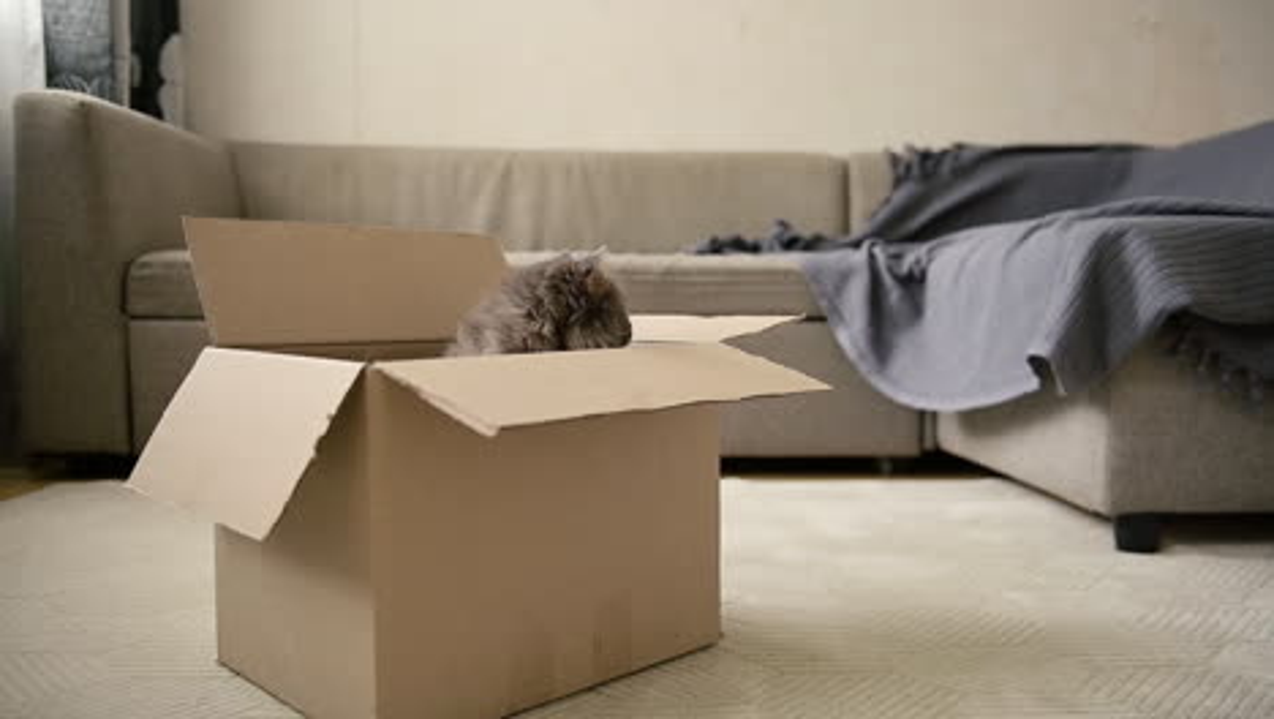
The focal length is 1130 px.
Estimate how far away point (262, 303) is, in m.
1.276
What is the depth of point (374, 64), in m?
3.199
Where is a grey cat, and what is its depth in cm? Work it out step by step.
Location: (548, 311)
Opposite edges: (455, 330), (622, 295)
Span in pixels = √((622 - 455)² + (330 - 295)²) = 171 px
Physical span ≈ 20.0 cm
Depth = focal length · physical span / span in pixels = 1130 · 20.0 / 171 = 132.2 cm
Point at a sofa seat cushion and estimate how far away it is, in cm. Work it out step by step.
Location: (627, 268)
Opposite edges: (126, 290), (801, 284)
Span in pixels = √((801 - 126)² + (290 - 284)²) = 675 px
Physical span ≈ 141.2 cm
Depth = focal length · physical span / span in pixels = 1130 · 141.2 / 675 = 236.4 cm
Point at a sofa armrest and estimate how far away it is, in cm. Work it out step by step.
Location: (91, 251)
Opposite edges: (58, 453), (121, 107)
Span in pixels = √((121 - 58)² + (453 - 107)²) = 352 px
Physical span ≈ 70.4 cm
Depth = focal length · physical span / span in pixels = 1130 · 70.4 / 352 = 226.0 cm
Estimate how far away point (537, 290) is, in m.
1.337
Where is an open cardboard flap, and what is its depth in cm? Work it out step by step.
Location: (589, 382)
Opposite edges: (382, 371), (828, 388)
Span in pixels = √((828 - 382)² + (388 - 371)²) = 446 px
Physical span ≈ 43.4 cm
Depth = focal length · physical span / span in pixels = 1130 · 43.4 / 446 = 110.0 cm
